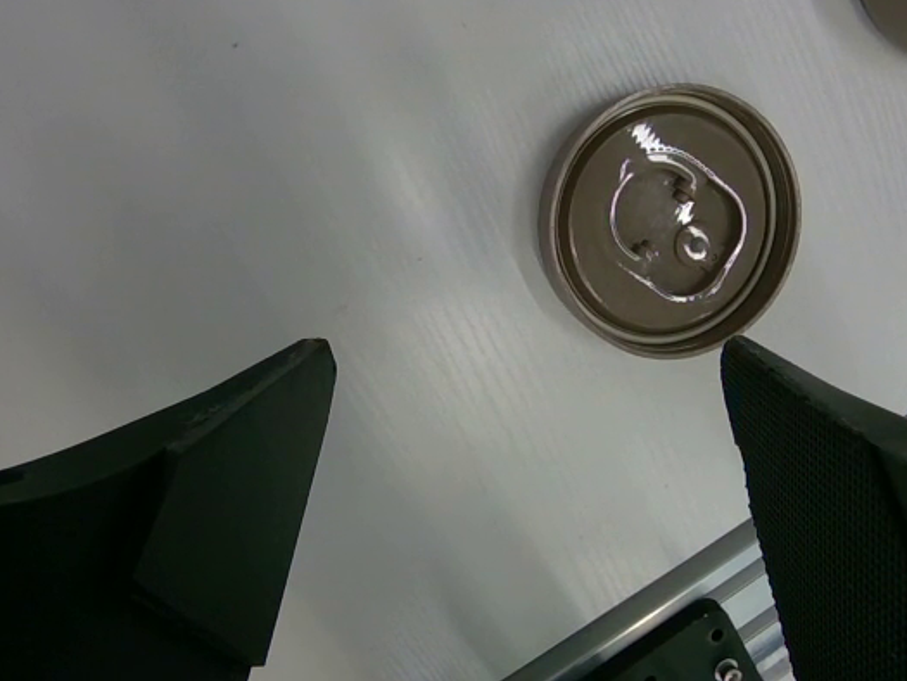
How broad is the metal lid at <671, 199> in m? 0.117 m
